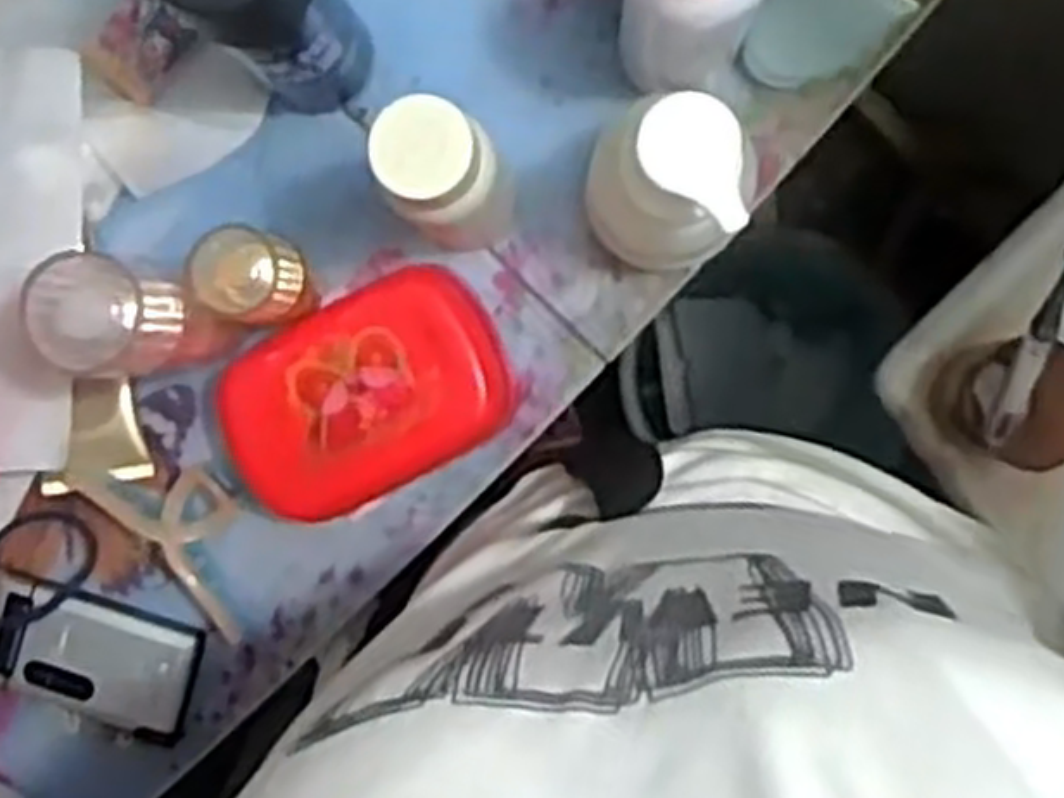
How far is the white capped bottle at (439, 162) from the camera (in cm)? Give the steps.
Opposite edges: (439, 96), (439, 245)
Physical span ≈ 5.9 cm
Span in pixels = 245 - 96 = 149 px
Focal length ≈ 1350 px
Depth = focal length × physical span / span in pixels = 1350 × 5.9 / 149 = 53.5 cm
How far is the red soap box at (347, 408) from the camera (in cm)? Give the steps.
Opposite edges: (230, 463), (494, 325)
Physical span ≈ 13.3 cm
Span in pixels = √((494 - 230)² + (463 - 325)²) = 298 px
Depth = focal length × physical span / span in pixels = 1350 × 13.3 / 298 = 60.3 cm
